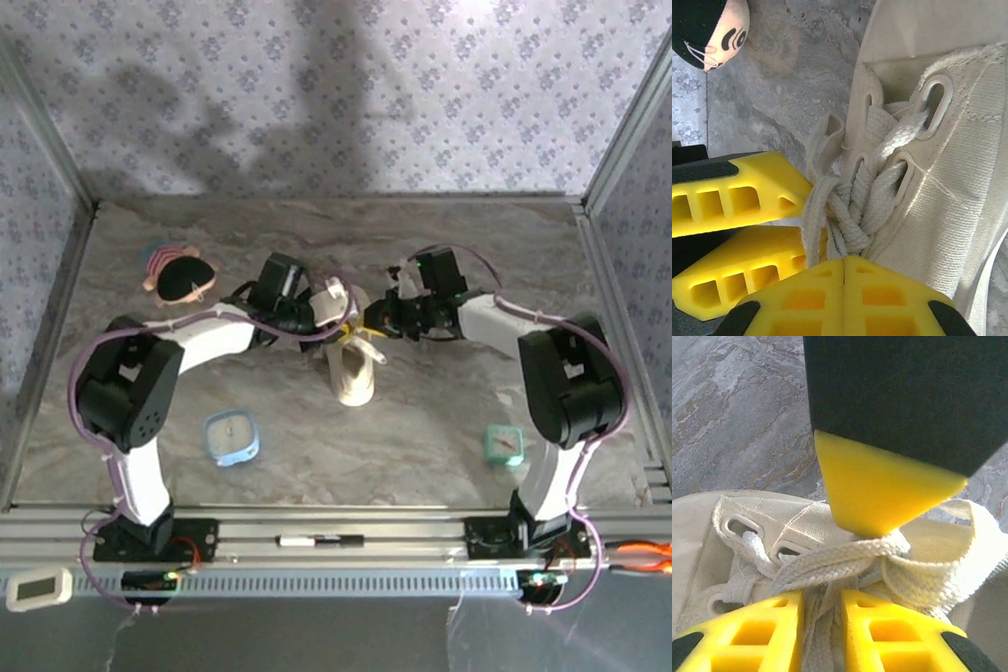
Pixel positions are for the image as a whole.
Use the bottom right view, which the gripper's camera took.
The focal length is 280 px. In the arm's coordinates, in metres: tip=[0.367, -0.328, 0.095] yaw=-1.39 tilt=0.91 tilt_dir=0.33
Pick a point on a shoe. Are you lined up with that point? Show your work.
Shoe: at (672, 551)
Spot straight below the gripper: (822, 606)
Offset right in the image ≈ -0.079 m
Offset up in the image ≈ 0.029 m
Image right, in the arm's axes = (cos(yaw), sin(yaw)) = (cos(-1.39), sin(-1.39)) = (0.180, -0.984)
Image up, in the arm's axes = (-sin(yaw), cos(yaw)) = (0.984, 0.180)
Move = offset right × image right + offset up × image up = -0.079 × (0.180, -0.984) + 0.029 × (0.984, 0.180) = (0.014, 0.083) m
Goal = tip + move = (0.367, -0.328) + (0.014, 0.083) = (0.381, -0.245) m
Distance to move = √(0.014² + 0.083²) = 0.084 m
Lined up (within 0.02 m)? 0.084 ≥ 0.02, so no
